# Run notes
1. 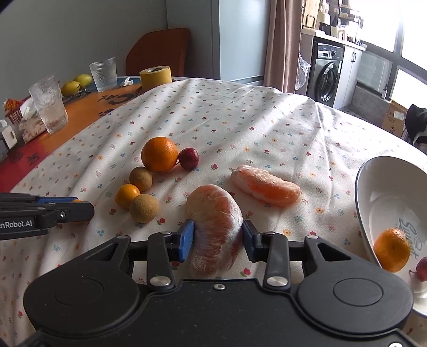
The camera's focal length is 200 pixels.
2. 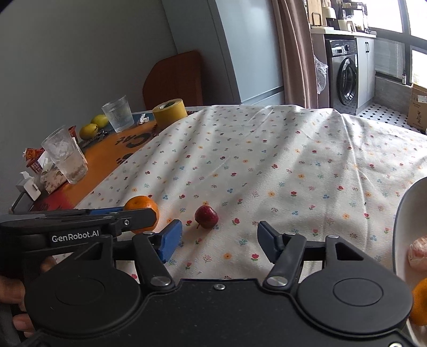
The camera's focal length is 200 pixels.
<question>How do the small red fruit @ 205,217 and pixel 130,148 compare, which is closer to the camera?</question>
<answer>the small red fruit @ 205,217</answer>
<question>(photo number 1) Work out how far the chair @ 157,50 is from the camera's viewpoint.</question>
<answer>923 millimeters</answer>
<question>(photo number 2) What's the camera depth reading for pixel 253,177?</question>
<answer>247 millimeters</answer>
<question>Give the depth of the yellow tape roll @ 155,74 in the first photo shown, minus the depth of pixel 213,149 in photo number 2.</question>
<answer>90 millimeters</answer>
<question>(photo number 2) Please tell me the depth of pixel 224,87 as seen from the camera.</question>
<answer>934 millimeters</answer>
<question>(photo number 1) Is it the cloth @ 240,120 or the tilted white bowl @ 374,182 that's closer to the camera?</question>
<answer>the tilted white bowl</answer>
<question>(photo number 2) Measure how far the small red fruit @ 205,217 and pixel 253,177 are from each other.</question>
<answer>84 millimeters</answer>
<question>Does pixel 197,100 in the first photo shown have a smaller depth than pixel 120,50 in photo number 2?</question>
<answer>yes</answer>
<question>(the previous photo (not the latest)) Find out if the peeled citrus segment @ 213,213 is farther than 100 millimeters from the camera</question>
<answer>yes</answer>
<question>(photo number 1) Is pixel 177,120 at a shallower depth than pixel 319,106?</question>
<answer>yes</answer>
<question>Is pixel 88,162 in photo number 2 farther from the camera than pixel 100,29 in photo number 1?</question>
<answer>no</answer>
